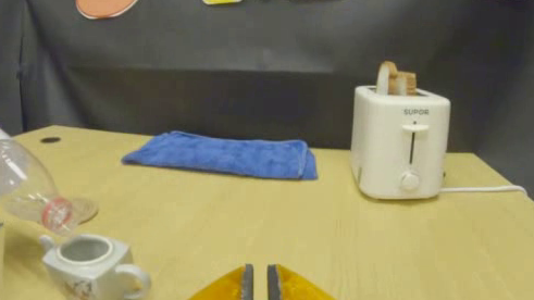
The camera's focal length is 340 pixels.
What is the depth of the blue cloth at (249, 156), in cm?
67.0
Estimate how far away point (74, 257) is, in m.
0.22
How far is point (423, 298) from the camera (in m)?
0.24
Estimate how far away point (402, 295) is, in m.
0.25
